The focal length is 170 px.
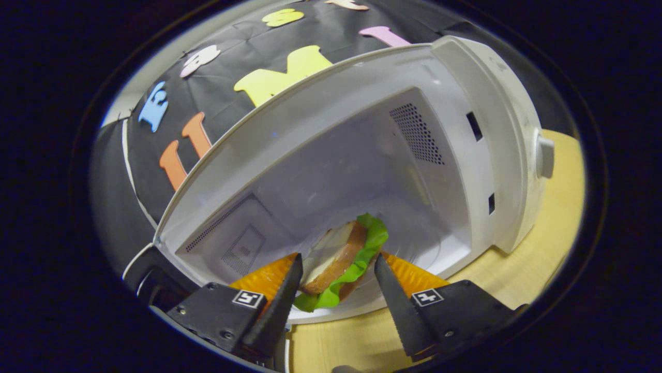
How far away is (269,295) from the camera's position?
0.066 m

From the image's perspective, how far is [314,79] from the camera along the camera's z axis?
63mm

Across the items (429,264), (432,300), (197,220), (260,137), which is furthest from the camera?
(429,264)

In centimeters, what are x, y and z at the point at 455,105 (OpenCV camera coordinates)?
(7.9, -6.3, 7.2)

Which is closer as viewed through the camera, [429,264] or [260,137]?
[260,137]

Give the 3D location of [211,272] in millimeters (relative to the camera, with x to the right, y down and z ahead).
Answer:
(-132, 99, 118)

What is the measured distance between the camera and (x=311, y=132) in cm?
7.7

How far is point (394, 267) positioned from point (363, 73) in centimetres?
13.6

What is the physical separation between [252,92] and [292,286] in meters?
0.628

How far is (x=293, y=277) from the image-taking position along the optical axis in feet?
0.325

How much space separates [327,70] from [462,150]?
103 millimetres

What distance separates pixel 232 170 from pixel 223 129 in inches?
21.53

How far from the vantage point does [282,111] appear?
70mm

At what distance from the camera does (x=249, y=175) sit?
84 mm

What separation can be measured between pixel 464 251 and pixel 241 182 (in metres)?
0.209

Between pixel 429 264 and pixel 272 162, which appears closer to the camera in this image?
pixel 272 162

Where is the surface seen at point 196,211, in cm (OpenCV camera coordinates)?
(-10.4, 1.8, 9.2)

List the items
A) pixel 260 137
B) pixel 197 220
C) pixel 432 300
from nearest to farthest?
pixel 432 300 → pixel 260 137 → pixel 197 220

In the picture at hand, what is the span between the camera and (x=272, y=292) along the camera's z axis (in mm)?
70

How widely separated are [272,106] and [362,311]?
230 mm

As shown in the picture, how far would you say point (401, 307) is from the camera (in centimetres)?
6.0

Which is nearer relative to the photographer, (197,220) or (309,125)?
(309,125)

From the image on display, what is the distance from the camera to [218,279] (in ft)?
0.398
